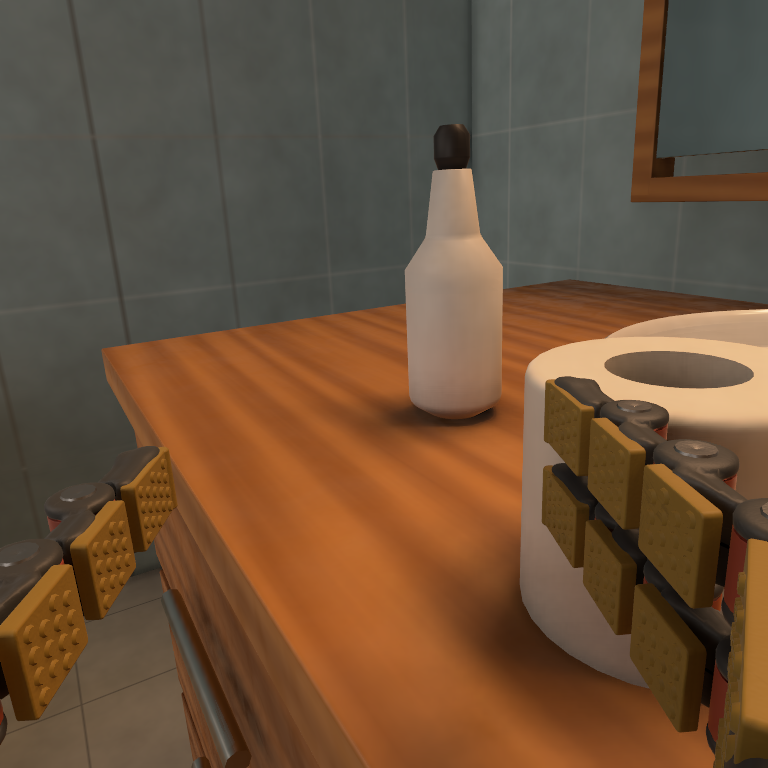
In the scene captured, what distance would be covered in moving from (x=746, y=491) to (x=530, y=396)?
7.2 cm

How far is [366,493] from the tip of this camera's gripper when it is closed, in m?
0.180

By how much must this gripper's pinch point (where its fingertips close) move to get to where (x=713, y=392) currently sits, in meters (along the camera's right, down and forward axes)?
(0.109, -0.023, 0.026)

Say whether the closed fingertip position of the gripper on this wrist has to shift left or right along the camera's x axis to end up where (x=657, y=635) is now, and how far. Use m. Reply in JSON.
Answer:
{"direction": "right", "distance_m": 0.058}

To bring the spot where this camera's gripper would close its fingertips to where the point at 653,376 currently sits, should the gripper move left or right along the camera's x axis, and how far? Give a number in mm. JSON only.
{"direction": "right", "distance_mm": 113}

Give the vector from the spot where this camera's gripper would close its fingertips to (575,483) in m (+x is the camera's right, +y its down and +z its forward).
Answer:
(0.058, 0.001, -0.001)

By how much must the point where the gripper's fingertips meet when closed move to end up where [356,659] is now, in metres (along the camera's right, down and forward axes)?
(-0.003, 0.072, 0.055)

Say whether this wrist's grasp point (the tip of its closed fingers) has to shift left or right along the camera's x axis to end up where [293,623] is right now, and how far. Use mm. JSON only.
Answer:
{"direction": "left", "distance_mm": 29}

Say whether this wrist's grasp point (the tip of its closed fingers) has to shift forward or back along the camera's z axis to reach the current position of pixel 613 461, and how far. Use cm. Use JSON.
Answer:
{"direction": "back", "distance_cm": 3.7}

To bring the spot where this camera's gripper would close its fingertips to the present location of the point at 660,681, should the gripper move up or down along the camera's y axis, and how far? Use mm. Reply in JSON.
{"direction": "down", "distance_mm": 29}

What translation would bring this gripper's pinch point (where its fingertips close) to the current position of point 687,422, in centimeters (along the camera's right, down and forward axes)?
(9.2, -1.5, 0.8)

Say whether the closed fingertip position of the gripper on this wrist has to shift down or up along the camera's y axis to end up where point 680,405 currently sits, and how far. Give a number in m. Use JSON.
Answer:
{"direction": "up", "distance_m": 0.020}

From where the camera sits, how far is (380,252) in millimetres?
1968

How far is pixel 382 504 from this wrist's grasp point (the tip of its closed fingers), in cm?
16.8

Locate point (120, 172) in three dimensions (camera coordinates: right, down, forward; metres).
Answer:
(-0.658, -0.528, 1.550)

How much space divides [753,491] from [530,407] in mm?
72

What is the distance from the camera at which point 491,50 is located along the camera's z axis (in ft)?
6.187

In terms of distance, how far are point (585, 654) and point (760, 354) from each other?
0.127 metres

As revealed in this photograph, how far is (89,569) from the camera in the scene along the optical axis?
0.125 metres

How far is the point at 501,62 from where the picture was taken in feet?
6.099
